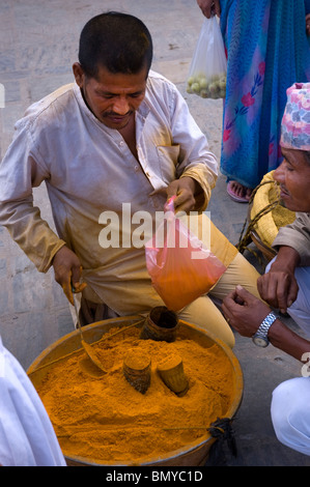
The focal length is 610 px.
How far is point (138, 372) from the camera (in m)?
2.21
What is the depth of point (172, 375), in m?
2.23
